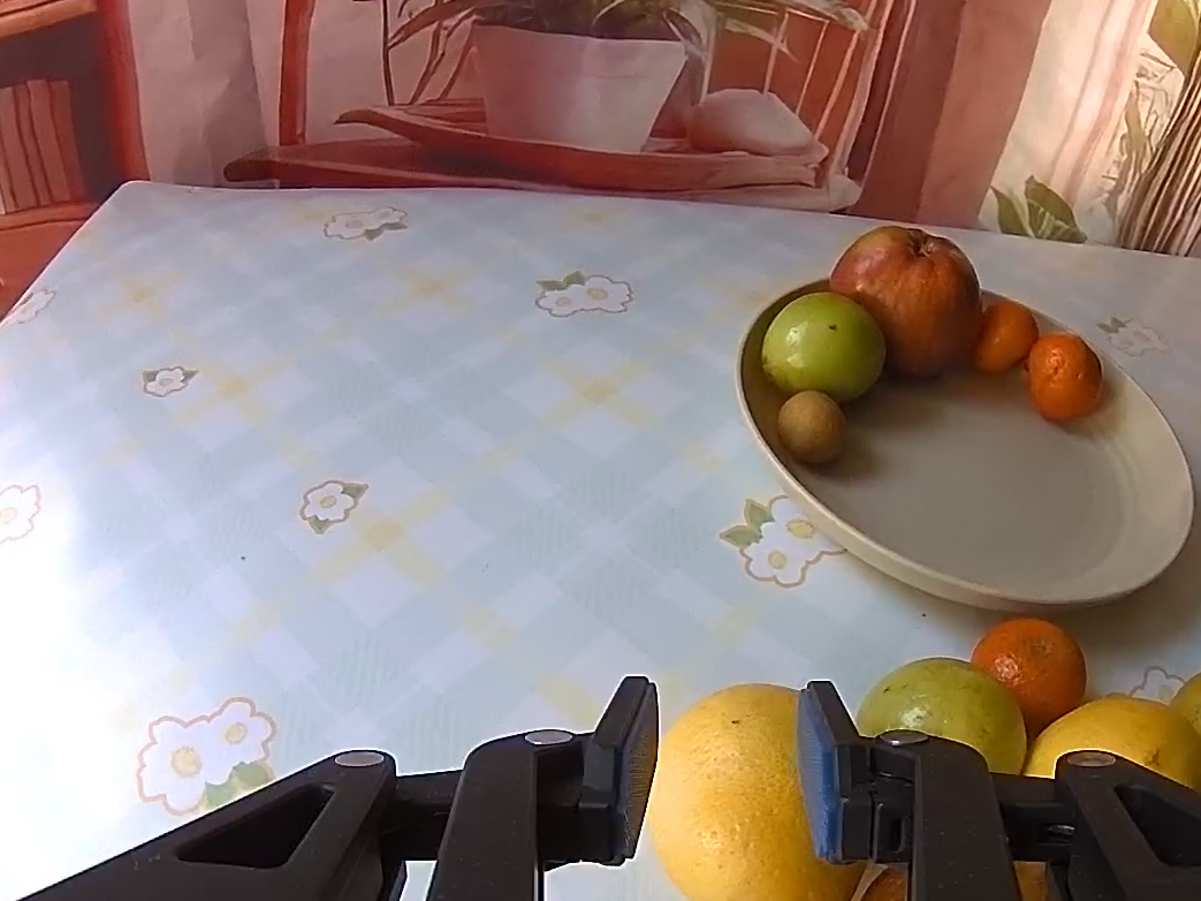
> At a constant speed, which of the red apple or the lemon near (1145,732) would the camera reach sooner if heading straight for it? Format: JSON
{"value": "the lemon"}
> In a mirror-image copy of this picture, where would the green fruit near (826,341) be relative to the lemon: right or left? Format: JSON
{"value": "right"}
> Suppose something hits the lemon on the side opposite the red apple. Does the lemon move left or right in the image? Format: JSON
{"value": "left"}
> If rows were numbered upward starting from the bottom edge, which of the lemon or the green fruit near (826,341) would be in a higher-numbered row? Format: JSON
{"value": "the green fruit"}
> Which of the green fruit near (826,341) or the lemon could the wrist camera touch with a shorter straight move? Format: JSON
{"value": "the lemon"}
